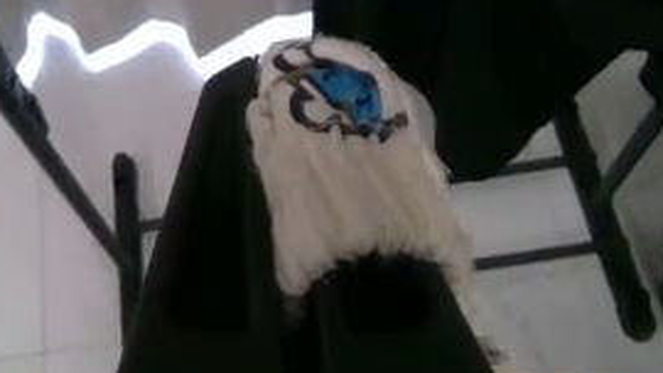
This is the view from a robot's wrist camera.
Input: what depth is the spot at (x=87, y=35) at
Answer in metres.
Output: Maybe 1.356 metres.
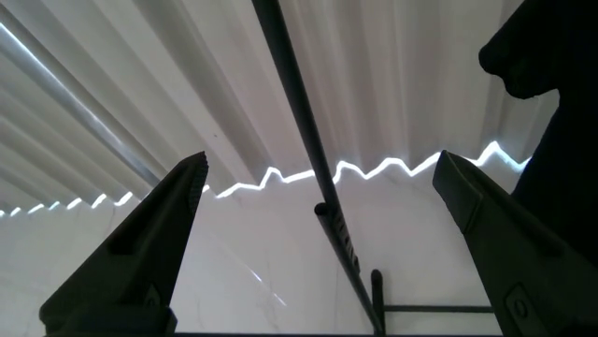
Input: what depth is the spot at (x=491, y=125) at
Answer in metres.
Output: Maybe 1.041 metres.
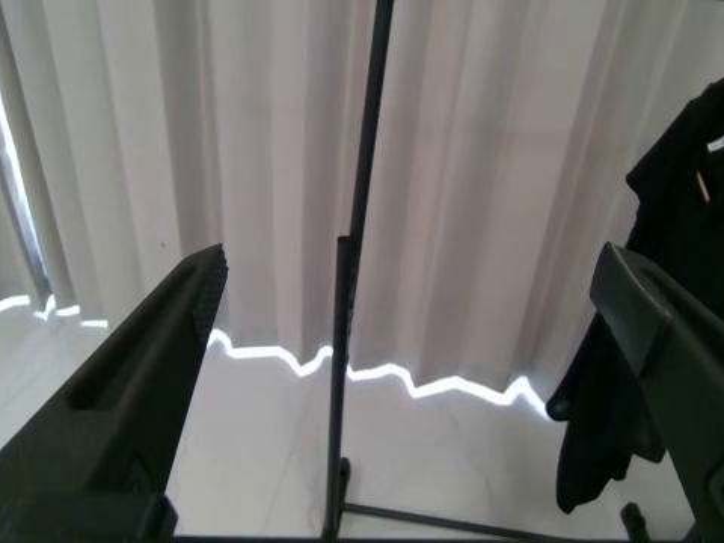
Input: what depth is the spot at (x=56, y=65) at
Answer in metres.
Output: Maybe 1.113 metres.
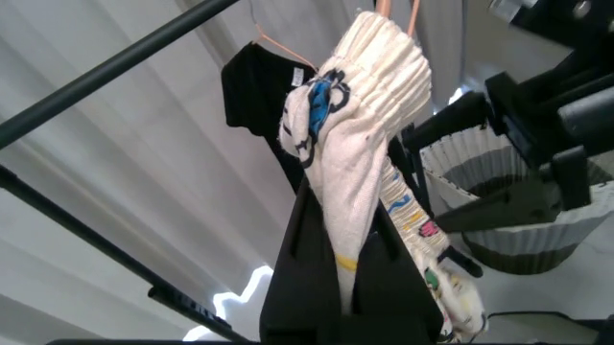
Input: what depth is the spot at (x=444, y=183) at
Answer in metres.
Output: Maybe 0.910 metres.
